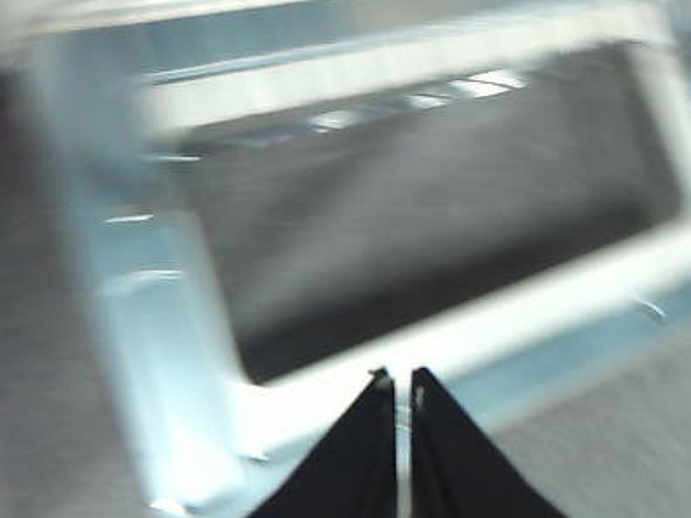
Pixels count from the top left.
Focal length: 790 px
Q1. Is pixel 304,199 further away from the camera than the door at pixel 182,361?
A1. yes

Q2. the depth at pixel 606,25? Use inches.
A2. 15.4 inches

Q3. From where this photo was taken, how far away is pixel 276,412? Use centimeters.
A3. 26.3 centimeters

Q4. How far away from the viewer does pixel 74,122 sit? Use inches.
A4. 9.8 inches

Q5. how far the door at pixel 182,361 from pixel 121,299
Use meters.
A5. 0.027 meters

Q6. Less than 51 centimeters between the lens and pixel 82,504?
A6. yes

